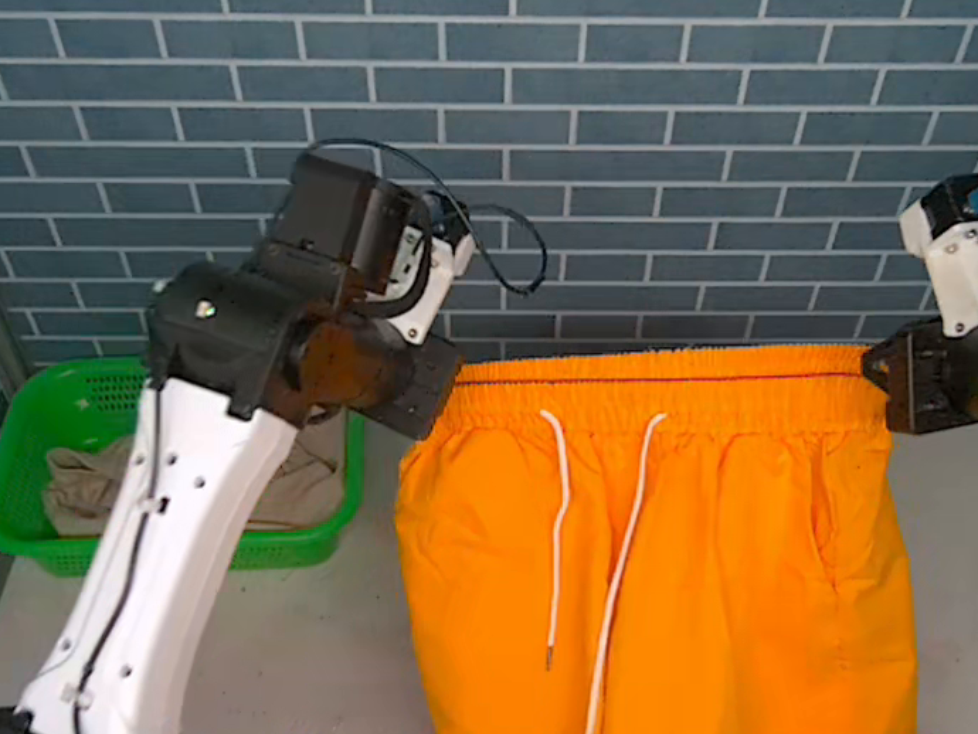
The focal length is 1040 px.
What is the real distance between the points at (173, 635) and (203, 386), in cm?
12.3
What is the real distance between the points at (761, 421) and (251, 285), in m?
0.390
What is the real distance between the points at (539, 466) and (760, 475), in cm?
16.2
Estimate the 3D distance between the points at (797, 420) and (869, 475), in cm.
6.5
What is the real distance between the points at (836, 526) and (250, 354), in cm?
44.4
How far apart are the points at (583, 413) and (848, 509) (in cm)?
19.8
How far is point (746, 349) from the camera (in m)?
0.738
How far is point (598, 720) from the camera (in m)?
0.749
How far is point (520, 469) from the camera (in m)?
0.762
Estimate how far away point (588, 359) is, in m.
0.758
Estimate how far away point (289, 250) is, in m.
0.551
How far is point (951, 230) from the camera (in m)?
0.613
